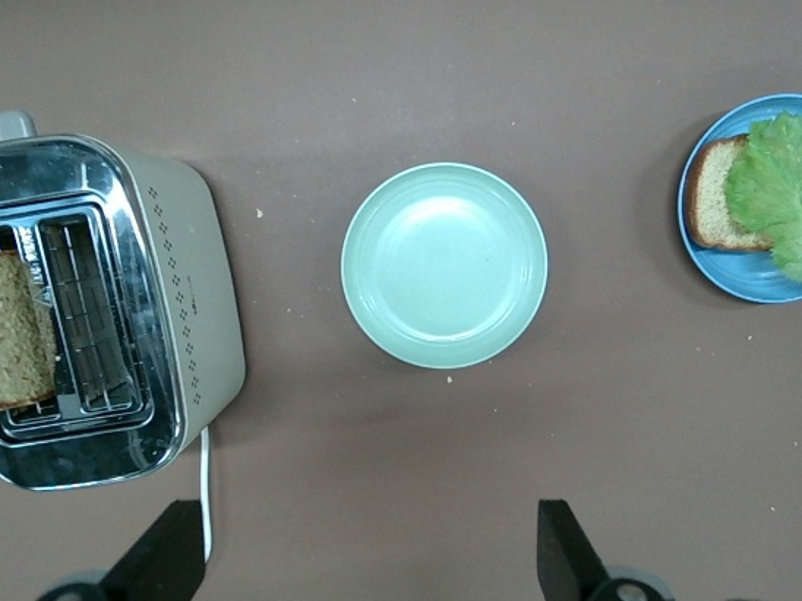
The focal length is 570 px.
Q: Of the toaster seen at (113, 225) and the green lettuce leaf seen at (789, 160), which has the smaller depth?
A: the toaster
